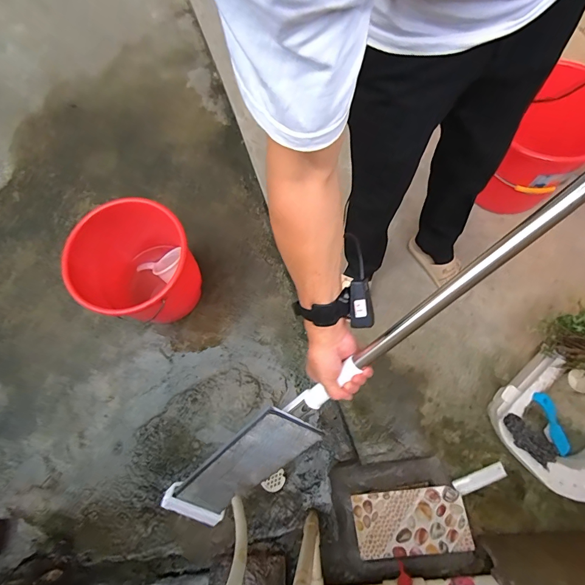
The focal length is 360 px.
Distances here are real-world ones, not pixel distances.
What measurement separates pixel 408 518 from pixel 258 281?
895 mm

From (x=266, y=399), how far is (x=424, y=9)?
1.112 metres

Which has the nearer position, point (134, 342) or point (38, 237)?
point (134, 342)

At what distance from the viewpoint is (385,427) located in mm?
1107

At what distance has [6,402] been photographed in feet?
4.252

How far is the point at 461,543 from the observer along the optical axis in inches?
38.16

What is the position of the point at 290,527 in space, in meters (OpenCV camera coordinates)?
(-0.007, 0.725, 1.116)

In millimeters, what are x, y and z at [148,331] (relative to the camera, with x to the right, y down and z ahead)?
(-545, 146, 1370)

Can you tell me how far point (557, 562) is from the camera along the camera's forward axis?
33.36 inches

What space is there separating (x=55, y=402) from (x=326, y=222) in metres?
1.328

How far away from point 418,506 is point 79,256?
125.2 centimetres

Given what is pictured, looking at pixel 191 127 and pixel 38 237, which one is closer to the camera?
pixel 38 237

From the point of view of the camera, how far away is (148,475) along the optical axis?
1.195 meters

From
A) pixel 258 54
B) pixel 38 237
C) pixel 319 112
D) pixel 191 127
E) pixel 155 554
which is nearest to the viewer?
pixel 258 54

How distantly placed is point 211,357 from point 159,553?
24.13 inches

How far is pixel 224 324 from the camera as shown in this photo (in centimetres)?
134.6

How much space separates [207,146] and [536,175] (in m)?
1.260

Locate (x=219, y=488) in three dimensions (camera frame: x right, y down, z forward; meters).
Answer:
(-0.156, 0.420, 0.775)

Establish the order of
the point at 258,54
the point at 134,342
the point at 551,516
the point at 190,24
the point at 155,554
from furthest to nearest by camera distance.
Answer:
the point at 190,24 > the point at 134,342 > the point at 155,554 > the point at 551,516 > the point at 258,54

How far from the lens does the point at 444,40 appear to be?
47.0cm

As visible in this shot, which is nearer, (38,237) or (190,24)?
(38,237)

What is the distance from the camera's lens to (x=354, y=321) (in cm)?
51.2

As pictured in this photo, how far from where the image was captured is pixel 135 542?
113.4 centimetres
